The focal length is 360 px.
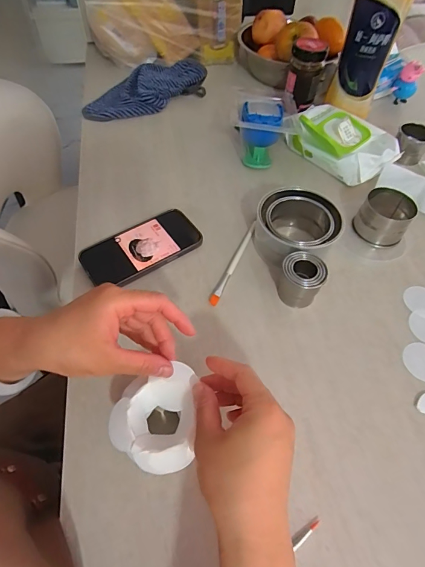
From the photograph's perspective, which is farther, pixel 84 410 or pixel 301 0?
pixel 301 0

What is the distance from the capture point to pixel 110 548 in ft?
1.019

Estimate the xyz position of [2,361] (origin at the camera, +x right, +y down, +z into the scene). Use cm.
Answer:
(-17.4, 6.4, 29.9)

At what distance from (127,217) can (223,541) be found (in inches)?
16.66

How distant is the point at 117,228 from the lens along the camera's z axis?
1.691ft

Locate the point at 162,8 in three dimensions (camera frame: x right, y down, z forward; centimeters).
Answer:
(-9.7, -53.6, 70.1)

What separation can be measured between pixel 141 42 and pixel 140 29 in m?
0.023

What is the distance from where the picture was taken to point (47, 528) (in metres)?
0.315

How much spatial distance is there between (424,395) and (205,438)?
27.5 centimetres

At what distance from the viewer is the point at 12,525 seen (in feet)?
0.867

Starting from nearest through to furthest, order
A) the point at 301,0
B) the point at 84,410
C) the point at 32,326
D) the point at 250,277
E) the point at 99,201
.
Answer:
the point at 32,326 → the point at 84,410 → the point at 250,277 → the point at 99,201 → the point at 301,0

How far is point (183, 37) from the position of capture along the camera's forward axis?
2.466 ft

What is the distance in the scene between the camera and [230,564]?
224mm

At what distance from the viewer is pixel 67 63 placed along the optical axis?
83.22 inches

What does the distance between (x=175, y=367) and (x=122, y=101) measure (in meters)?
0.578

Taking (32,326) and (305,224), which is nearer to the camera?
(32,326)

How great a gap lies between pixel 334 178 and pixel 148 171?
0.310 metres

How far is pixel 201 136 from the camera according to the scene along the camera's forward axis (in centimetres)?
65.7

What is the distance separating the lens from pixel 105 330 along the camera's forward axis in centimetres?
30.2

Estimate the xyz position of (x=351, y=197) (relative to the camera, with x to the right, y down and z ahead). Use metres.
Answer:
(0.227, -0.140, 0.586)

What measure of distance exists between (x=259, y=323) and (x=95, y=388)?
0.203 meters

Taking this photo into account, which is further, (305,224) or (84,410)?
(305,224)

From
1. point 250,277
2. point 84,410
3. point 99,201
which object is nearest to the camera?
point 84,410
